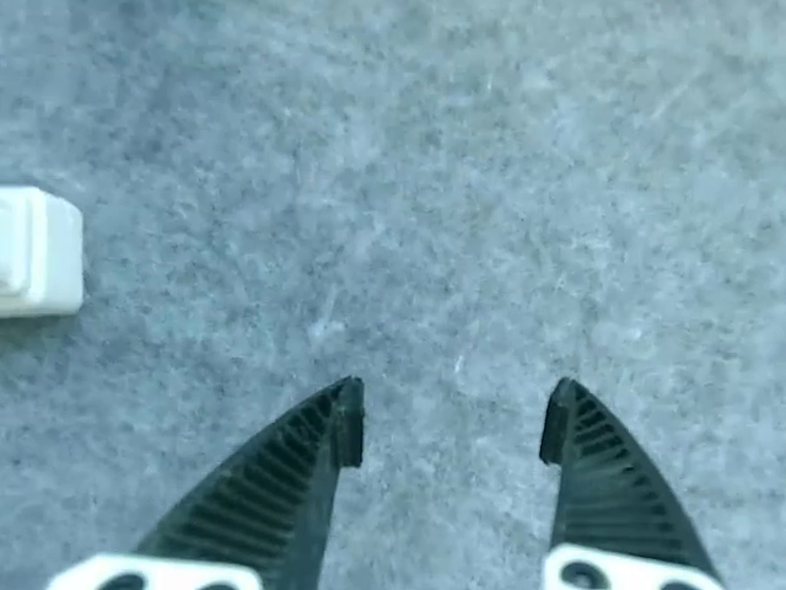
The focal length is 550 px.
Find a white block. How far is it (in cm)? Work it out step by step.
Position in the image: (37, 252)
Endpoints: (41, 189), (41, 315)
Size in pixels = 315 - 189 = 126 px
True size ≈ 3.0 cm
Depth = focal length · true size / size in pixels = 550 · 3.0 / 126 = 13.1 cm
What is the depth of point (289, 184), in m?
0.151
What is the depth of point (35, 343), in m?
0.148
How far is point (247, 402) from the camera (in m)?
0.146
